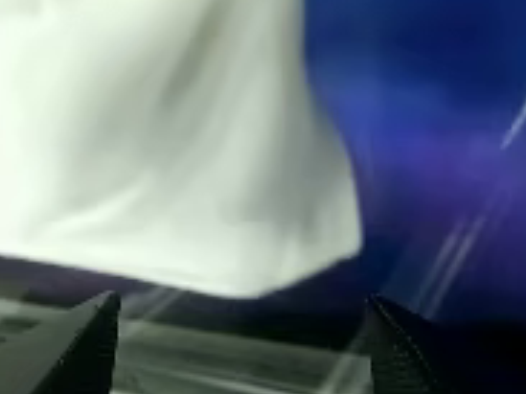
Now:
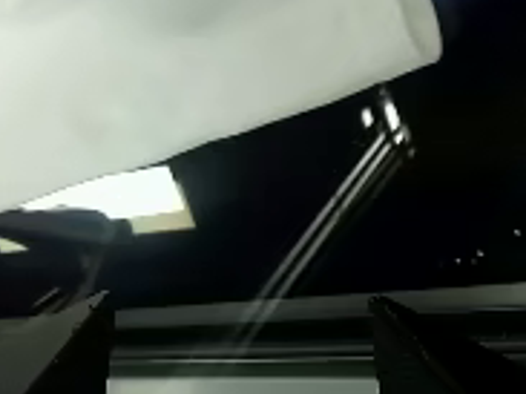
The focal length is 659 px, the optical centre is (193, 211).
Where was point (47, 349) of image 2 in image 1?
on the gripper
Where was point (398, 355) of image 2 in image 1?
on the gripper
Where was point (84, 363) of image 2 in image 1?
on the gripper
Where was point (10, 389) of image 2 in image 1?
on the gripper
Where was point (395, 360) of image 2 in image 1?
on the gripper
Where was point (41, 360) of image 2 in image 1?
on the gripper
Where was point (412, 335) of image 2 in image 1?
on the gripper
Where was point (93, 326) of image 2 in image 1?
on the gripper
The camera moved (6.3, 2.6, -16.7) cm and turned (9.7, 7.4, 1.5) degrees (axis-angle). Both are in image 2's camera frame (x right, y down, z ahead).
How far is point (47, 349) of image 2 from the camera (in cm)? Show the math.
In image 1: it moves with the camera, so can't triangulate
Estimated depth ≈ 12.9 cm
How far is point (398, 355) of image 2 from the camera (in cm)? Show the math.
In image 1: it moves with the camera, so can't triangulate
Estimated depth ≈ 14.8 cm
